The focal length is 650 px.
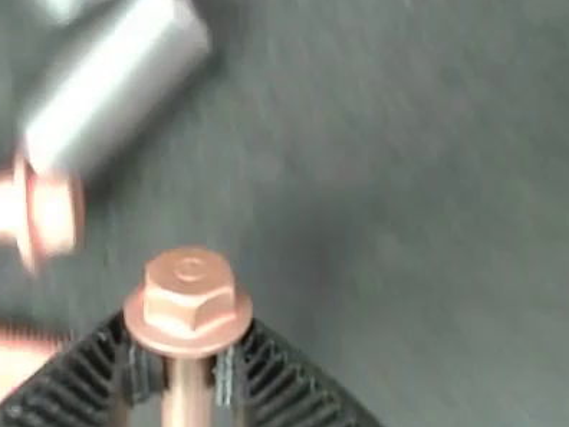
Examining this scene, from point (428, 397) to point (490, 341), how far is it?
26mm

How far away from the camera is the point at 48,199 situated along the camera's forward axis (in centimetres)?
13.4

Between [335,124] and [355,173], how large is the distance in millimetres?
14

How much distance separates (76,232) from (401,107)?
0.256 feet

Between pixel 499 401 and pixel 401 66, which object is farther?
pixel 499 401

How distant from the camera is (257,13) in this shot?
5.24 inches

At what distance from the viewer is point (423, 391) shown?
196 millimetres

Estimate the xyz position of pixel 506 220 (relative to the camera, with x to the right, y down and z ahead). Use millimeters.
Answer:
(57, 2, 171)

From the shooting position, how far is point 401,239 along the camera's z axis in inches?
6.61

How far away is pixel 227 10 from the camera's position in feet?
0.433

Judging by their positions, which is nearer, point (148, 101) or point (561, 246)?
point (148, 101)

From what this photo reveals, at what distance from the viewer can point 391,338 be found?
0.603ft

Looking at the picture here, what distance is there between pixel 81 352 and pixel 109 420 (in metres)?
0.017

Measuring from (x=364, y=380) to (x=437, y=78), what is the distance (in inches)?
3.56

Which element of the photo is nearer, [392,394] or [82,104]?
[82,104]

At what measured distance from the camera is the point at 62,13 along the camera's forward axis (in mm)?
117

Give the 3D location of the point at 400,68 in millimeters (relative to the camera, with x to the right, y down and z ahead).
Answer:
(25, -32, 145)

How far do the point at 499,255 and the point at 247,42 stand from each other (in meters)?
0.089

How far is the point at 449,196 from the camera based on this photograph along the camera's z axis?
0.164 metres

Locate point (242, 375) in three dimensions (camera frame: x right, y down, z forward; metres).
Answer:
(-0.007, 0.027, 0.108)

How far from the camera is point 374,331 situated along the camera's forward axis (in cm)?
18.1
